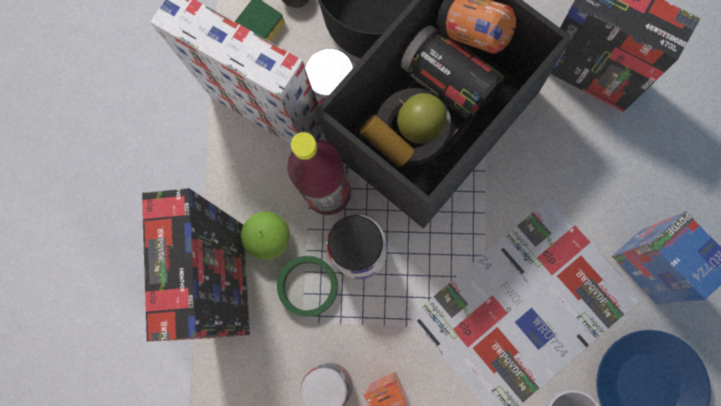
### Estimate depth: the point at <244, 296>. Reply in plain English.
The estimated depth of the point at <244, 296> from the camera is 1.086 m.

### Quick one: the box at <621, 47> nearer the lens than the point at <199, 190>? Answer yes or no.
yes

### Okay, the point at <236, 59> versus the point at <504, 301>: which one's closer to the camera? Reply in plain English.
The point at <236, 59> and the point at <504, 301> differ in depth, and the closer of them is the point at <236, 59>.

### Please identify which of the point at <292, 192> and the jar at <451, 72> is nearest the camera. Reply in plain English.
Comparing the point at <292, 192> and the jar at <451, 72>, the smaller distance from the camera belongs to the jar at <451, 72>.

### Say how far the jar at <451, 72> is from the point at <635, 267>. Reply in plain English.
The jar at <451, 72> and the point at <635, 267> sit about 0.403 m from each other.

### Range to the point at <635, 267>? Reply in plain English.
The distance between the lens and the point at <635, 267> is 1.037 m.

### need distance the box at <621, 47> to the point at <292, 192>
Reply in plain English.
The segment joining the box at <621, 47> and the point at <292, 192> has a length of 0.545 m.

